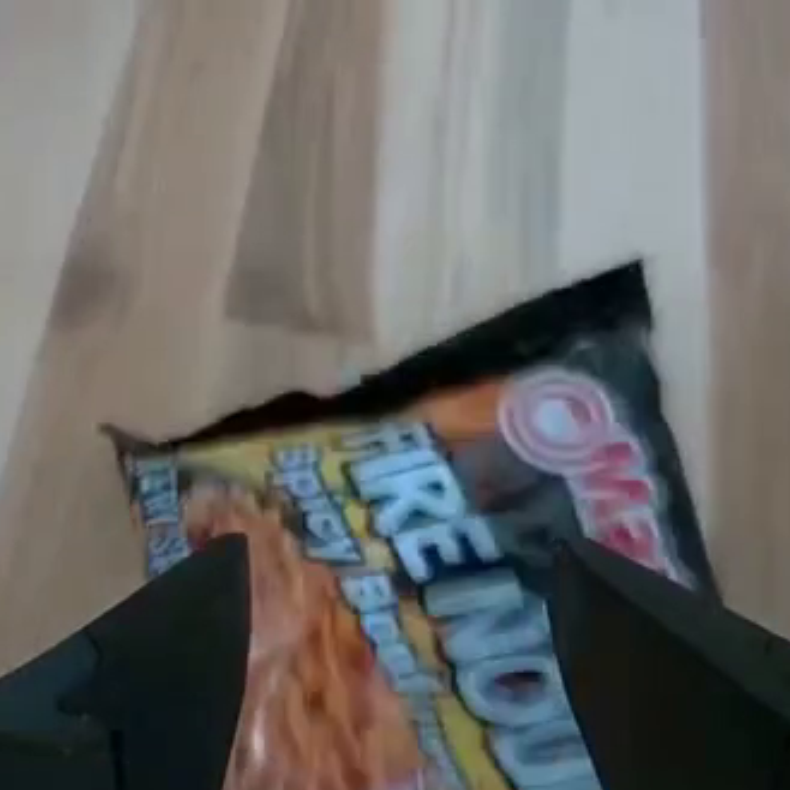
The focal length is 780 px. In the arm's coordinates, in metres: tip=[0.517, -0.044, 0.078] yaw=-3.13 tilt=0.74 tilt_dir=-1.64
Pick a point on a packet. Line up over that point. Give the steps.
Packet: pixel (421, 565)
Going straight down, the gripper lands at: (372, 610)
Error right in the picture ≈ 0.009 m
Error up in the picture ≈ 0.008 m
Picture right, in the arm's axes = (cos(yaw), sin(yaw)) = (cos(-3.13), sin(-3.13)) = (-1.000, -0.012)
Picture up, in the arm's axes = (-sin(yaw), cos(yaw)) = (0.012, -1.000)
Move = error right · picture right + error up · picture up = 0.009 · (-1.000, -0.012) + 0.008 · (0.012, -1.000) = (-0.009, -0.008) m
New position = tip + move = (0.517, -0.044) + (-0.009, -0.008) = (0.508, -0.052) m
Length of the move = √((-0.009)² + (-0.008)²) = 0.012 m
Lined up before moving (within 0.02 m)? 0.012 < 0.02, so yes
